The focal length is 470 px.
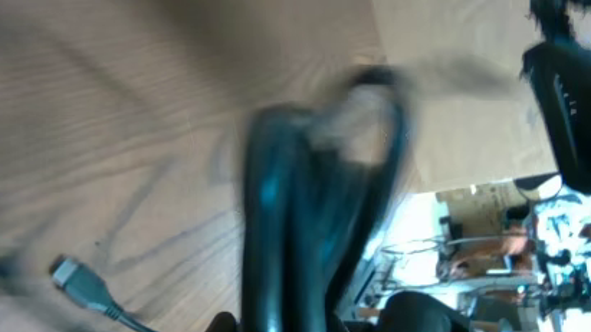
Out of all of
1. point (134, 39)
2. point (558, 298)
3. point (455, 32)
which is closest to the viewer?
point (134, 39)

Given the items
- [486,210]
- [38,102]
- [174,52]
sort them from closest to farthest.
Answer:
[38,102], [174,52], [486,210]

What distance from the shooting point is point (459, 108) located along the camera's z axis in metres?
0.88

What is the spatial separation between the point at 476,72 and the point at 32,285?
0.78 meters

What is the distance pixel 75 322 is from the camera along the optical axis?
29.2 centimetres

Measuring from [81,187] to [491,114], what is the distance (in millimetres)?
746

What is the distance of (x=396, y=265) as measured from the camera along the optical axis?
2.94 m

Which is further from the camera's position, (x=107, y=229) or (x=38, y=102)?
(x=107, y=229)

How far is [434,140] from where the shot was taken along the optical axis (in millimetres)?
914

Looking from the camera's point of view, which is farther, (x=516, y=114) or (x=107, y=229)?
(x=516, y=114)

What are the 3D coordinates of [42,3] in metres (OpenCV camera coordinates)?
(-0.171, -0.109, 0.310)

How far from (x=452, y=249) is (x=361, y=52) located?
2.96 metres

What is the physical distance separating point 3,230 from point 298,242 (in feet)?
0.81

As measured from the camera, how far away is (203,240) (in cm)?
40.2

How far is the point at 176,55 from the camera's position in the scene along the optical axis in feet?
1.35

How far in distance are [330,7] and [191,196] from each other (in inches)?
17.18

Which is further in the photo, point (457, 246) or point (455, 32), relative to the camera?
point (457, 246)

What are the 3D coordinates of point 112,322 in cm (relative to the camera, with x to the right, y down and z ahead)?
(-12.6, 10.8, 31.4)

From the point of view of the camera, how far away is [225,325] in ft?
0.28

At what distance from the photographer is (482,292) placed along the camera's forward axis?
265.1 cm

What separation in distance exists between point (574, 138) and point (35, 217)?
0.30 metres

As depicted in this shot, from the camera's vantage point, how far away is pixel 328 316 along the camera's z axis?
9.0 centimetres

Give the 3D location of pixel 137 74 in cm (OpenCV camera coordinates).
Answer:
(-12.6, -7.3, 37.0)
